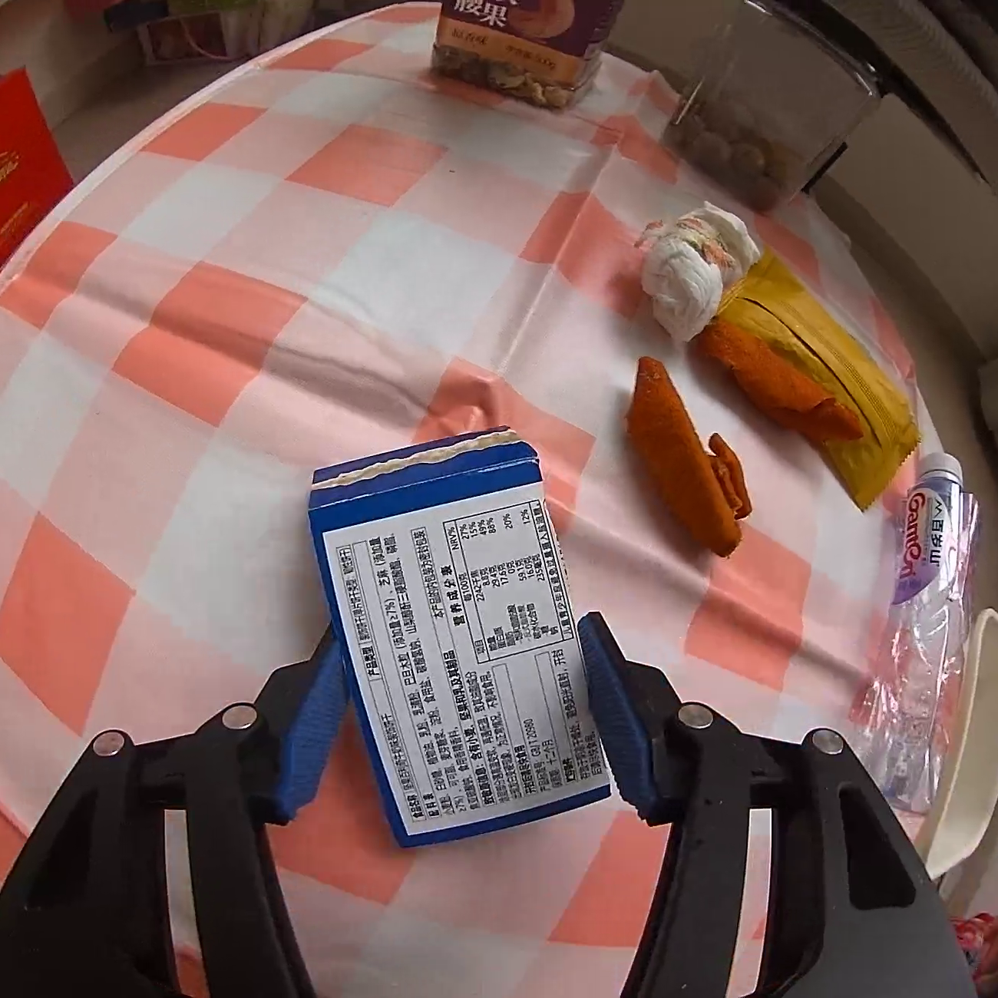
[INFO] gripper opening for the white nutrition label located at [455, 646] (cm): 5.2
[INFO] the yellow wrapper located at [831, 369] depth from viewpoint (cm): 16.2
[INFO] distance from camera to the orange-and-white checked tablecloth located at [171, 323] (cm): 13.8
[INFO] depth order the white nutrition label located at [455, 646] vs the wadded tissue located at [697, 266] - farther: wadded tissue
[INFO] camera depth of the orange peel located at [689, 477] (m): 0.142
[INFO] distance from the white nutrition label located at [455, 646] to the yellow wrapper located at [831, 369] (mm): 202
